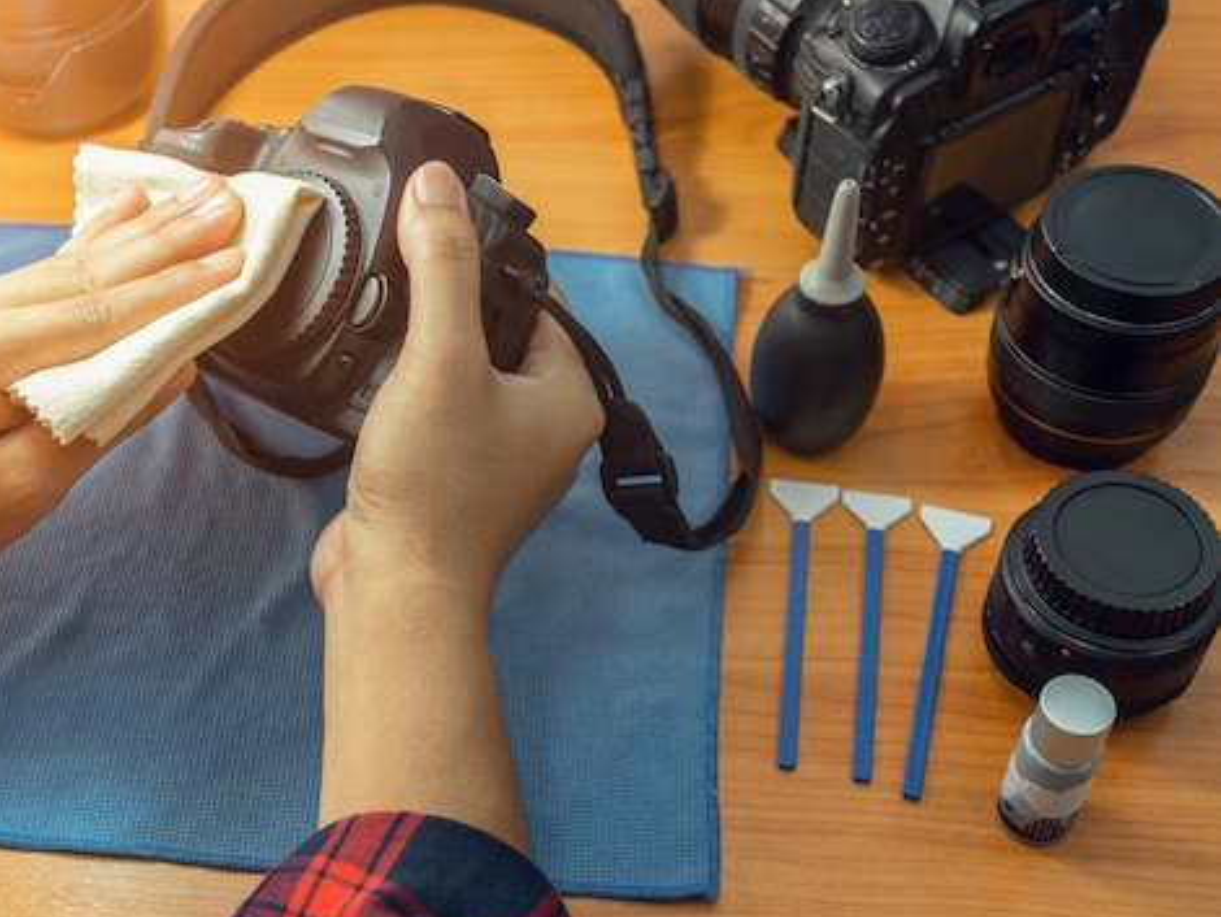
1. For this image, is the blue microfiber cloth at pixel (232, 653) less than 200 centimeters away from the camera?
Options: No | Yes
Yes
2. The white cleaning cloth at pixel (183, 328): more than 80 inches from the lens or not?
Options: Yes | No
No
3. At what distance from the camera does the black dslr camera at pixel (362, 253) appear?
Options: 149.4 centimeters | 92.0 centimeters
92.0 centimeters
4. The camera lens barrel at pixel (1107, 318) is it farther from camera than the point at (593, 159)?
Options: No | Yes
No
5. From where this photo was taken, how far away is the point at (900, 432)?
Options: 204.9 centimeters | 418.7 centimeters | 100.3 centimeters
100.3 centimeters
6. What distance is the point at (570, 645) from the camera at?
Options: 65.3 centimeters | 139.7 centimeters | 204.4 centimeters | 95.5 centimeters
95.5 centimeters
